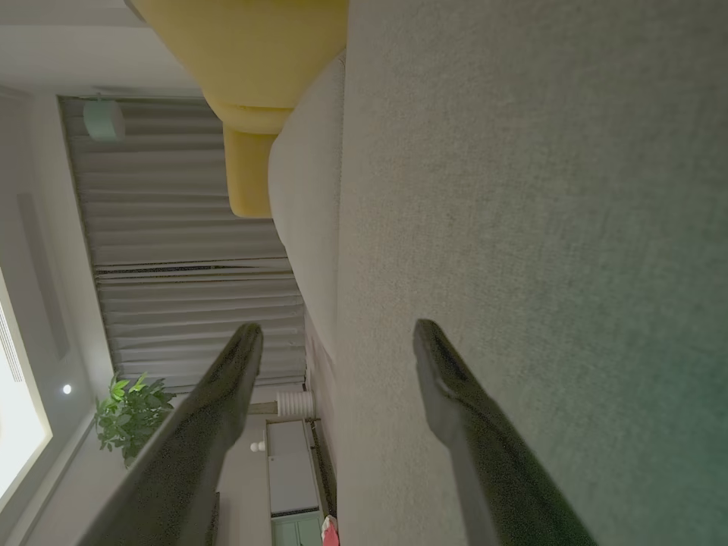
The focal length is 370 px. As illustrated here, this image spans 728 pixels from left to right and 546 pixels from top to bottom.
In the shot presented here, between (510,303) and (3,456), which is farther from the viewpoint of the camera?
(3,456)

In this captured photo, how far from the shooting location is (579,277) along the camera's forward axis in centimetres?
11.4

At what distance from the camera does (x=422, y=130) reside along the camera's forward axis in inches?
7.75

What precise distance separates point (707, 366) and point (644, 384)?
0.051ft

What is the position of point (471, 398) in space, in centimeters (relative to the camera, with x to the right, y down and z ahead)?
(2.2, 2.6, 7.8)

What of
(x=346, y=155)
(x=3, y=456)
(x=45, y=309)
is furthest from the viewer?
(x=45, y=309)

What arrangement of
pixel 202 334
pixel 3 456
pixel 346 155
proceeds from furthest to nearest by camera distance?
pixel 202 334, pixel 3 456, pixel 346 155

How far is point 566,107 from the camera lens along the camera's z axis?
11.6 centimetres

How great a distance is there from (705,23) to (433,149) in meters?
0.110

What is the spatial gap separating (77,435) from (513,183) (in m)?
4.369

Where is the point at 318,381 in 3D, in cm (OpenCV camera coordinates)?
(-39.4, 94.2, 317.7)

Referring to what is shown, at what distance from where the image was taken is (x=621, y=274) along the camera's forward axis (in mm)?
103

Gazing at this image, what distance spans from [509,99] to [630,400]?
10.3 centimetres

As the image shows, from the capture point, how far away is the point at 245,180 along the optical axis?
2681 millimetres

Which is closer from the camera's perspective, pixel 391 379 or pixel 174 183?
pixel 391 379

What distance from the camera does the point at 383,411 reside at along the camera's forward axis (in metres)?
0.252

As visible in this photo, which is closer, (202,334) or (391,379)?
(391,379)

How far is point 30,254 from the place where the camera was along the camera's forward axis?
9.352 feet

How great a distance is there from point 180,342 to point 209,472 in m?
4.212

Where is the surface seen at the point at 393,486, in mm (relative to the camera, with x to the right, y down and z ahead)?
(20, 140, 237)

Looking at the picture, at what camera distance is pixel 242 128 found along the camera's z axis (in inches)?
87.10

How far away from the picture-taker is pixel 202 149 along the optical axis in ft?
11.034

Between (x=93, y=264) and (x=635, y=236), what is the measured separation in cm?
420.4
